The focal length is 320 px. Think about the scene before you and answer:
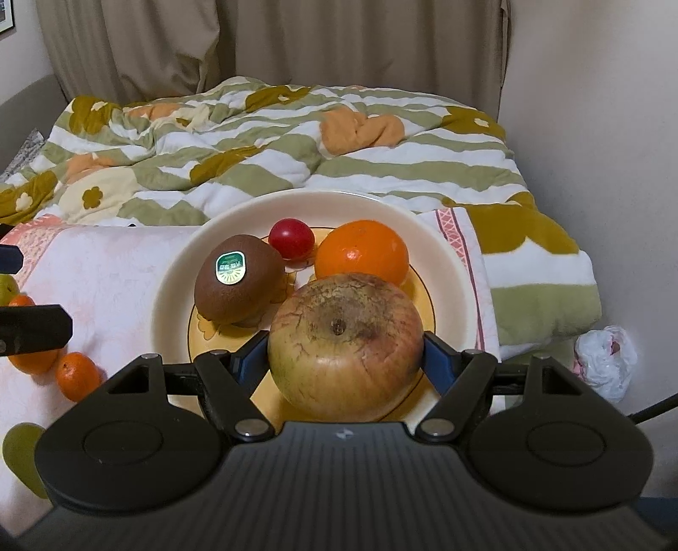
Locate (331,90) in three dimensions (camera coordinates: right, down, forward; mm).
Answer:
(-42, -598, 983)

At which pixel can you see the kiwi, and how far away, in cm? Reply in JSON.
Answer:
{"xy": [240, 278], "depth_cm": 17.6}

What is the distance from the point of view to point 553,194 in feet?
2.37

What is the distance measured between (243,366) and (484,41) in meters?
1.33

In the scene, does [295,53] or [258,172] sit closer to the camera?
[258,172]

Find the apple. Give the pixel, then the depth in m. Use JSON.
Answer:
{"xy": [345, 339], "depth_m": 0.111}

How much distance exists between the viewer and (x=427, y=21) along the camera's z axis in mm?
931

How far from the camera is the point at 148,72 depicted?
3.285 ft

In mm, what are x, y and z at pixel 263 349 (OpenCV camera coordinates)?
(-33, 35, 124)

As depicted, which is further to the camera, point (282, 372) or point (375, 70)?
point (375, 70)

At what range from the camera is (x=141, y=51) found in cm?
92.3

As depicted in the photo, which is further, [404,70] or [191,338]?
[404,70]

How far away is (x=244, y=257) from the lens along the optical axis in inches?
7.16

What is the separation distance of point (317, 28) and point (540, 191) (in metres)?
1.01

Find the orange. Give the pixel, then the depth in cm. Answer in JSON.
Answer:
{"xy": [362, 252], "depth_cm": 18.4}

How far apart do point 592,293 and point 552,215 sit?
50.5 centimetres

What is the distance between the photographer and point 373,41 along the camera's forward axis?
1019 millimetres

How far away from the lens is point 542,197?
78.4 centimetres

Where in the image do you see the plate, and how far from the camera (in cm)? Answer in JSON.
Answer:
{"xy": [178, 271], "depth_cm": 20.0}

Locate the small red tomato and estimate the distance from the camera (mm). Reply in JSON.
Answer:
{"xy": [291, 238], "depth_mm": 221}

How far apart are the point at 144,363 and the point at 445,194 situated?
1.952 feet

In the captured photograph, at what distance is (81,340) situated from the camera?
0.19 metres
